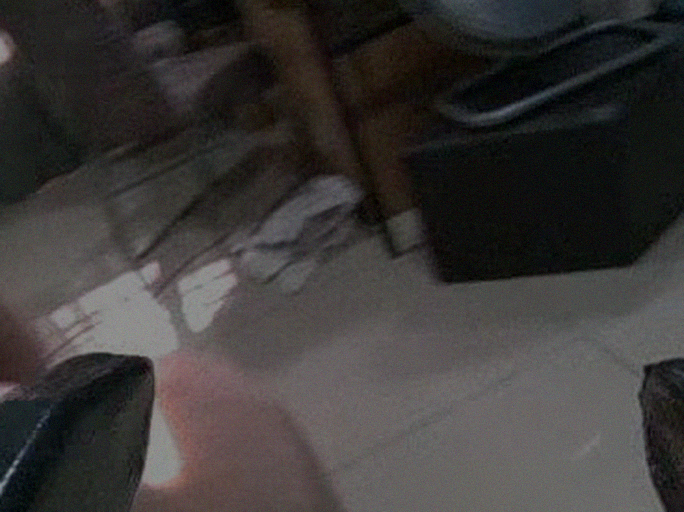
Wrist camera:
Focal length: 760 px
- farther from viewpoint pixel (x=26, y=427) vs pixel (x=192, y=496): pixel (x=192, y=496)
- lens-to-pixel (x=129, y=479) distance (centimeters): 9.6
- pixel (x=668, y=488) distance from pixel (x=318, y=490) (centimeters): 62.7
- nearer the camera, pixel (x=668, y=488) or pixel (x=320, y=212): pixel (x=668, y=488)
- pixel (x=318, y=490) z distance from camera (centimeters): 69.3
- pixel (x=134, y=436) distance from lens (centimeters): 9.6
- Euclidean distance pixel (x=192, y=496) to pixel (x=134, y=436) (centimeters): 59.3
